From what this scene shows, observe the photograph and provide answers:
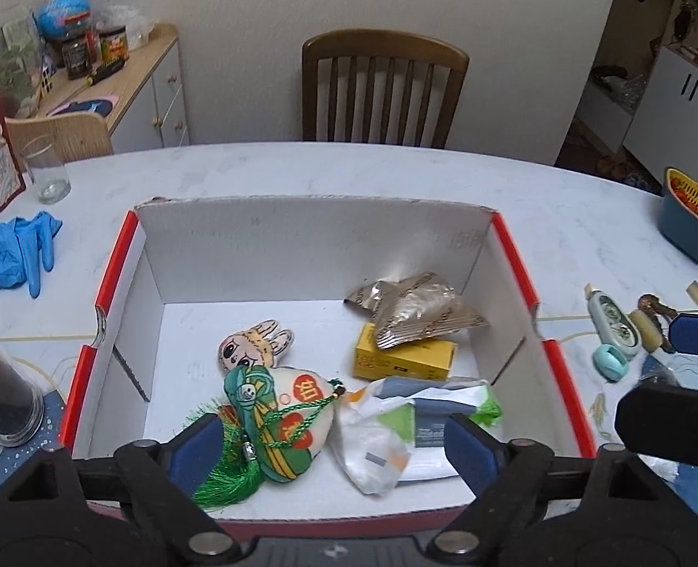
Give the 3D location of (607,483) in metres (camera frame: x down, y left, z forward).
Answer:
(0.040, -0.054, 0.067)

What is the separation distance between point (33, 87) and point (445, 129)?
1.06 meters

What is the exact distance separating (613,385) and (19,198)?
75.6cm

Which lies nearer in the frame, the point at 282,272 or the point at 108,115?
the point at 282,272

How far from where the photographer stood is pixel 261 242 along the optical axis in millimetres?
319

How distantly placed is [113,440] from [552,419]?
0.877 feet

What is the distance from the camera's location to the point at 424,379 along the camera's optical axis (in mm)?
269

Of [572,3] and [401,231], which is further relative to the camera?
[572,3]

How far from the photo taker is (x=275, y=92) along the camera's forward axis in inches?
43.31

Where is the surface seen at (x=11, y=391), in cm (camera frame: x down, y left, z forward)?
(7.4, 24.8, 22.7)

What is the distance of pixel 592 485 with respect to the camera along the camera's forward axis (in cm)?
6.8

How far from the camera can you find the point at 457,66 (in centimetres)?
100.0

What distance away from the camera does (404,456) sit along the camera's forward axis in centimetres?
24.9

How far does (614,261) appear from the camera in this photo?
18.49 inches

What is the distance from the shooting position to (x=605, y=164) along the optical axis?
2300 mm

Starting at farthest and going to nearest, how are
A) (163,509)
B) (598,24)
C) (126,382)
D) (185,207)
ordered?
(598,24), (185,207), (126,382), (163,509)

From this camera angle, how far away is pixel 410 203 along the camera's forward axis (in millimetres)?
306

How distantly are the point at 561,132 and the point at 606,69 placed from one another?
182.4 centimetres

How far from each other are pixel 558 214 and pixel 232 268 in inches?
17.01

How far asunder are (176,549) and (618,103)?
3105 mm

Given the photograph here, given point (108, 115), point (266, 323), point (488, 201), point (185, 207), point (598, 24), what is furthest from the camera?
point (598, 24)

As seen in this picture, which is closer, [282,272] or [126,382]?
[126,382]

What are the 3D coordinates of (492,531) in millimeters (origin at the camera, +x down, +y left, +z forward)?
(41, -25, 59)
